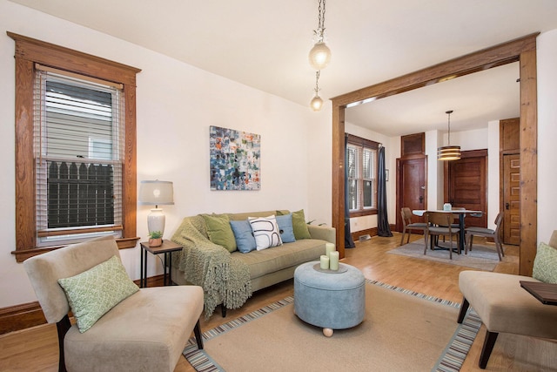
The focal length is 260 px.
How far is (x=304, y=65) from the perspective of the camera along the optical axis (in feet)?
10.8

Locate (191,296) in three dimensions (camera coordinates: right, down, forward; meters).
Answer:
(-0.61, 0.77, 1.82)

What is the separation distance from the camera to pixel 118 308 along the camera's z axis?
1.61 meters

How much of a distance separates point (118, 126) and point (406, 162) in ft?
22.5

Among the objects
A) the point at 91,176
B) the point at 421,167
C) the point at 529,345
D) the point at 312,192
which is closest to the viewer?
the point at 529,345

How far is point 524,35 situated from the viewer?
2676 mm

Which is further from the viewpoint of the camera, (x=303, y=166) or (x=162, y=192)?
(x=303, y=166)

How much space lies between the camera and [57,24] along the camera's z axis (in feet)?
7.98

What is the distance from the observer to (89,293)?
1511 mm

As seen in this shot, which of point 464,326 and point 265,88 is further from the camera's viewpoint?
point 265,88

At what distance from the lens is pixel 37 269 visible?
138 cm

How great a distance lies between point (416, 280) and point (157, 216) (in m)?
3.29

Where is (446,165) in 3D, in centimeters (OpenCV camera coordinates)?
(446, -53, 691)

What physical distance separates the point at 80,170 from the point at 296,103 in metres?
3.38

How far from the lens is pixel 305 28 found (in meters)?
2.54

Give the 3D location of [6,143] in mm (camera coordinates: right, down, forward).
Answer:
(-2303, -361, 2211)

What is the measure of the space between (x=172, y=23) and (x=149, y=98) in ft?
2.81

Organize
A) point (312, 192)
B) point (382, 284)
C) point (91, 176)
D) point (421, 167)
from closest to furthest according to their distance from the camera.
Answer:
point (91, 176)
point (382, 284)
point (312, 192)
point (421, 167)

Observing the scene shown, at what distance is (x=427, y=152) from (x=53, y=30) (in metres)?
7.41

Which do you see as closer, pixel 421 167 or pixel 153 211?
pixel 153 211

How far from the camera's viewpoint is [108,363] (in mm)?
1341

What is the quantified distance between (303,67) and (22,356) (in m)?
3.80

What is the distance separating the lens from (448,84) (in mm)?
3930
